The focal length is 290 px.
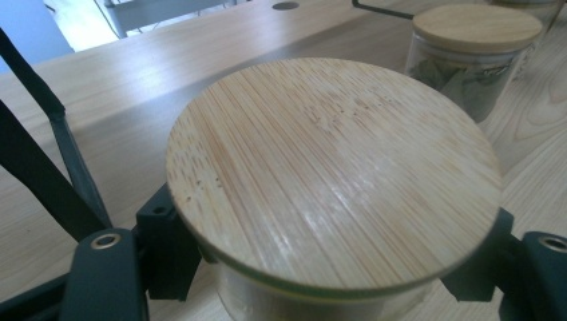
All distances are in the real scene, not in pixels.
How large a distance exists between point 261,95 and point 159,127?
20.1cm

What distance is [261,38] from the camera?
40.7 cm

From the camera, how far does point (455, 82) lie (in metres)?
0.173

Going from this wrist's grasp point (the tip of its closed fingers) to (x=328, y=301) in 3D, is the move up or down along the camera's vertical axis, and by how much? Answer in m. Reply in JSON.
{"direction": "down", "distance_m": 0.020}

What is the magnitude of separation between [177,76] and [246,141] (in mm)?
297

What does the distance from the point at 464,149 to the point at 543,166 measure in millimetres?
176

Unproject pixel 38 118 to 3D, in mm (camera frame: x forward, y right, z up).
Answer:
(296, -252, 43)

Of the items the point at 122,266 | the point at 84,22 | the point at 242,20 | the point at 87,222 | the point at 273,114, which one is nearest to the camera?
the point at 122,266

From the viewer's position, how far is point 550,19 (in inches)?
9.52

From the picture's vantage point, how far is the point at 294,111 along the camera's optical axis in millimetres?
91

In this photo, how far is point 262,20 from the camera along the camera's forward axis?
464mm

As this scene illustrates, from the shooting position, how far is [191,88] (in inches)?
12.41

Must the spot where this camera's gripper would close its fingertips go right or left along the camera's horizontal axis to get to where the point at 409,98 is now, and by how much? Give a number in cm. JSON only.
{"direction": "right", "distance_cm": 3.2}

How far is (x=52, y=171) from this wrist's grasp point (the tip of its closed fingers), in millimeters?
118

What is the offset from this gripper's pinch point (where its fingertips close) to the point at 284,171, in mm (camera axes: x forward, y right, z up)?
(-40, -9, 5)

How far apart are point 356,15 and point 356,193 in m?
0.453

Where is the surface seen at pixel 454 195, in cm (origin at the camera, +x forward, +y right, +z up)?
(6.8, 4.0, -0.8)

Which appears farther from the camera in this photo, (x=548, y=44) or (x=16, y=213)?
(x=548, y=44)

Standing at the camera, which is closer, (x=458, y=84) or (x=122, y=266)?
(x=122, y=266)

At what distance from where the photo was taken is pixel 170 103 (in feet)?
0.975

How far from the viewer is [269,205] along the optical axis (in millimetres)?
66

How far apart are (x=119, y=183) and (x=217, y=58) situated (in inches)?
8.42

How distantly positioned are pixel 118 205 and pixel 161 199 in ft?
0.467

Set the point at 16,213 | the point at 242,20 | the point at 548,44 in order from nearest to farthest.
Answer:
the point at 16,213 < the point at 548,44 < the point at 242,20

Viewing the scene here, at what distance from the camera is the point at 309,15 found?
46.4 cm

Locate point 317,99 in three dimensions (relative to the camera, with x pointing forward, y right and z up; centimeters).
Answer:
(9.5, 1.1, 2.0)

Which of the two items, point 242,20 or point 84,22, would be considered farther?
point 84,22
